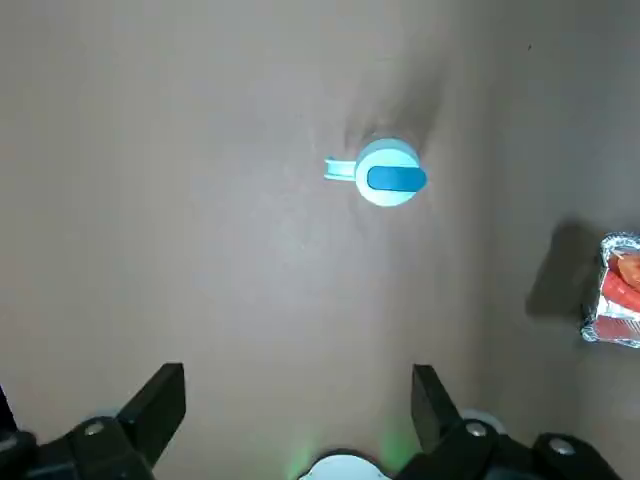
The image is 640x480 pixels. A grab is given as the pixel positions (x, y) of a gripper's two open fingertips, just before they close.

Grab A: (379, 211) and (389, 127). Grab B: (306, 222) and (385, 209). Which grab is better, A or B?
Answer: A

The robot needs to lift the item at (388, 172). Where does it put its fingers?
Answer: [[347, 185], [429, 155]]

